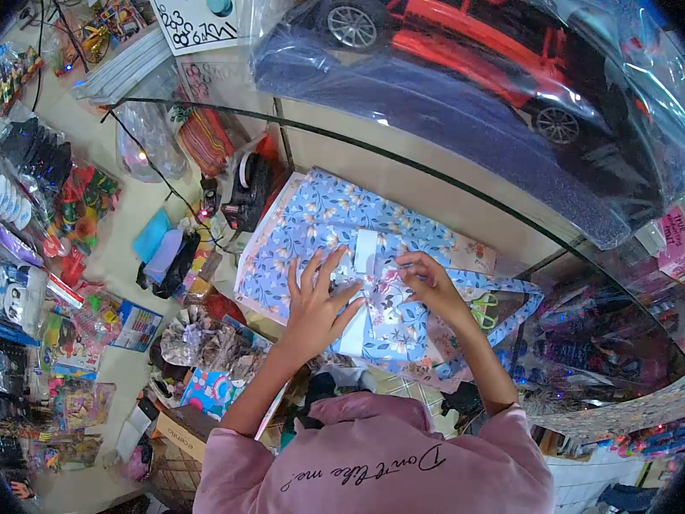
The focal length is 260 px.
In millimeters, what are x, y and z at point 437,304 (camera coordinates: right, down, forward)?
(129, 64, 339)

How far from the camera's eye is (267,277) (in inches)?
20.32

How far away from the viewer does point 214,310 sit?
44.53 inches

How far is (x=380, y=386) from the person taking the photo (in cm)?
132.8

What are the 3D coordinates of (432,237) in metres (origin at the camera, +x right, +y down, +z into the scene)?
(0.192, -0.040, 0.537)

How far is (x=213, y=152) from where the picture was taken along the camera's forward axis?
49.6 centimetres

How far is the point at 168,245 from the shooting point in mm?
946

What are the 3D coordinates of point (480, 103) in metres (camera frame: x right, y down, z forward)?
(0.066, -0.073, 0.096)

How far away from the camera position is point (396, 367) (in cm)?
47.3

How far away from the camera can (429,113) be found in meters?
0.100

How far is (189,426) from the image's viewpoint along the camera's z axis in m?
0.616

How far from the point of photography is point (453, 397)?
4.267 ft

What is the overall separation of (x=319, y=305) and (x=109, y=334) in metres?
1.049

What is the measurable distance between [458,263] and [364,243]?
0.742 feet
